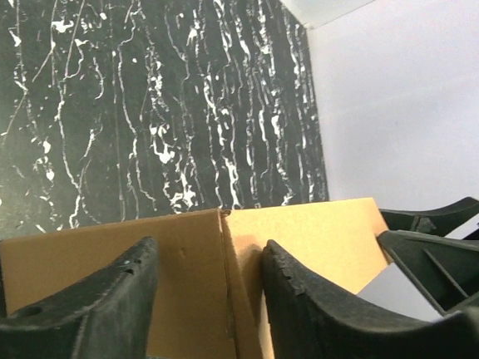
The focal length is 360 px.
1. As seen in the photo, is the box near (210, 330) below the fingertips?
Yes.
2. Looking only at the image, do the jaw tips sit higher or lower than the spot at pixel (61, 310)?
Higher.
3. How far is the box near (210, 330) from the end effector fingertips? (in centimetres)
3.4 centimetres.
